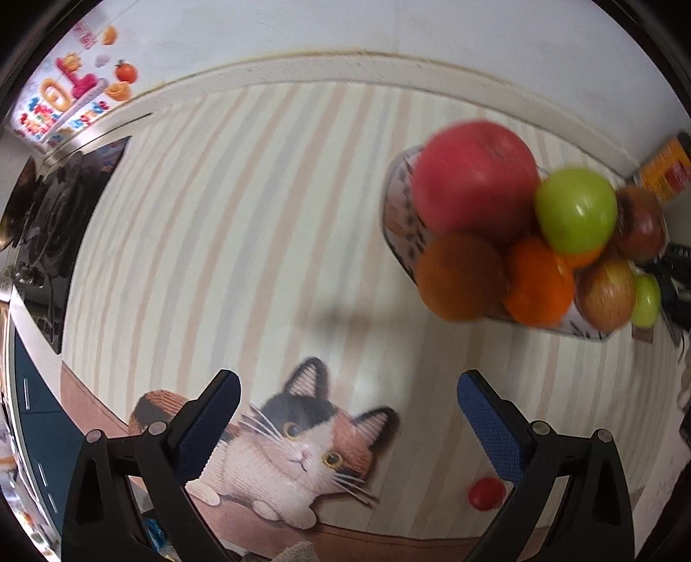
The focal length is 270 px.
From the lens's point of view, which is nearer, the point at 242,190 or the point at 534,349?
the point at 534,349

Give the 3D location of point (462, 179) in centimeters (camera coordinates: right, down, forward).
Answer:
(6.5, -6.3, 12.8)

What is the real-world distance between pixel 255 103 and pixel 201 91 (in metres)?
0.130

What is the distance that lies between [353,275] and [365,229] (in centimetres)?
4.0

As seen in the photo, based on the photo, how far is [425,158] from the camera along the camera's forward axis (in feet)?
0.471

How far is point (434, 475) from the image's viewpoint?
6.30 inches

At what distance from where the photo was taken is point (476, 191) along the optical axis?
12.7 cm

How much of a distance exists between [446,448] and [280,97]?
41.0cm

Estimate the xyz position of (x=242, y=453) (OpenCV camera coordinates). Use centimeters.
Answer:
(-8.5, 13.1, 17.6)

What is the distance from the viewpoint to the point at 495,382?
0.172 meters

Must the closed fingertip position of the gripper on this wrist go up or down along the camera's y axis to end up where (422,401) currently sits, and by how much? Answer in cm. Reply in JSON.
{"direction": "down", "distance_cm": 4.4}

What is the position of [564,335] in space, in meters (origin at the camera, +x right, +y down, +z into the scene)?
(0.192, 0.037, 0.173)

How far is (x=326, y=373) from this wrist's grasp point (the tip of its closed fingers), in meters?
0.061

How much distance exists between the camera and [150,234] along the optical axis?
0.230 m

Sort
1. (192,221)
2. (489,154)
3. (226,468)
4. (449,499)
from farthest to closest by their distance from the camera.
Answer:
(192,221) → (226,468) → (449,499) → (489,154)

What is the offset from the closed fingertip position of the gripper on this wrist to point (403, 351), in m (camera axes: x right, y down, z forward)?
(0.041, 0.007, 0.053)

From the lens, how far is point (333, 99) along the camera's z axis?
0.819 feet

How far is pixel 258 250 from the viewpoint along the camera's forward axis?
0.212 meters

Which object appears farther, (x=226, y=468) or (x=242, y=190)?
(x=242, y=190)

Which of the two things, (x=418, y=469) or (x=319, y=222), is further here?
(x=319, y=222)

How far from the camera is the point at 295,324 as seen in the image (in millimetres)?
195

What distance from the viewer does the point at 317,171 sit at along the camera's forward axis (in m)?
0.225

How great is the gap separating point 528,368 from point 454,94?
30.9 cm

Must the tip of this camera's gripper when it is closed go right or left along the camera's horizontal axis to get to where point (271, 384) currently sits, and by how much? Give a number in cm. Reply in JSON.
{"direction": "left", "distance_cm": 5.7}

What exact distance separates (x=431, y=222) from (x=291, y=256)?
11.1cm

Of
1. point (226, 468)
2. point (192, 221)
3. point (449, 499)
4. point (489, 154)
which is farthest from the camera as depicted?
point (192, 221)

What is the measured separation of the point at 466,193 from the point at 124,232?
0.361 m
